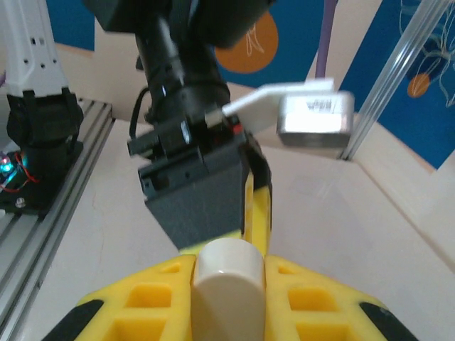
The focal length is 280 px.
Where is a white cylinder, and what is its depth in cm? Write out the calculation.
Pixel: (228, 291)
Endpoints: (192, 289), (264, 289)
Apparent size = 264 - 192 = 72 px
True size ~ 1.9 cm
Depth = focal length * true size / apparent size = 280 * 1.9 / 72 = 7.4 cm
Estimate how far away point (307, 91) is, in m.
0.164
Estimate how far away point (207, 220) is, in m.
0.141
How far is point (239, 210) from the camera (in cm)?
13.8
